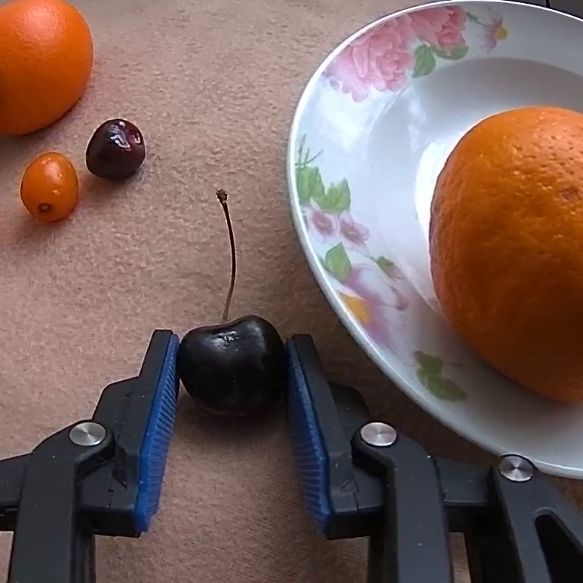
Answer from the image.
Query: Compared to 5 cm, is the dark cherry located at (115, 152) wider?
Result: No.
